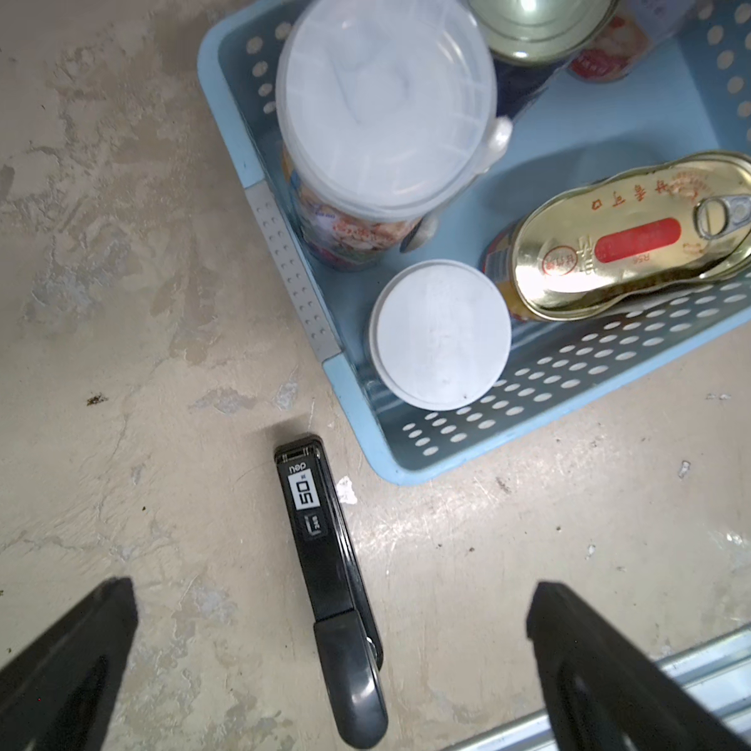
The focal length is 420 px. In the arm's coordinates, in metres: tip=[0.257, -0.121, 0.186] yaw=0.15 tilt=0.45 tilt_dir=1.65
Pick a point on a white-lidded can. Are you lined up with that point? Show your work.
White-lidded can: pixel (441, 319)
Spot straight below the gripper: (329, 444)
Offset right in the image ≈ 0.051 m
Offset up in the image ≈ 0.068 m
Image right, in the arm's axes = (cos(yaw), sin(yaw)) = (cos(0.15), sin(0.15)) = (0.989, 0.149)
Image up, in the arm's axes = (-sin(yaw), cos(yaw)) = (-0.149, 0.989)
Move = offset right × image right + offset up × image up = 0.051 × (0.989, 0.149) + 0.068 × (-0.149, 0.989) = (0.040, 0.075) m
Goal = tip + move = (0.257, -0.121) + (0.040, 0.075) = (0.297, -0.046) m
Distance to move = √(0.040² + 0.075²) = 0.085 m
Lined up (within 0.02 m)? 0.085 ≥ 0.02, so no
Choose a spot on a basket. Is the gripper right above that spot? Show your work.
Basket: pixel (713, 89)
Spot straight below the gripper: (329, 444)
Offset right in the image ≈ 0.237 m
Offset up in the image ≈ 0.206 m
Image right, in the arm's axes = (cos(yaw), sin(yaw)) = (cos(0.15), sin(0.15)) = (0.989, 0.149)
Image up, in the arm's axes = (-sin(yaw), cos(yaw)) = (-0.149, 0.989)
Move = offset right × image right + offset up × image up = 0.237 × (0.989, 0.149) + 0.206 × (-0.149, 0.989) = (0.204, 0.239) m
Goal = tip + move = (0.257, -0.121) + (0.204, 0.239) = (0.461, 0.118) m
Distance to move = √(0.204² + 0.239²) = 0.314 m
Lined up (within 0.02 m)? 0.314 ≥ 0.02, so no
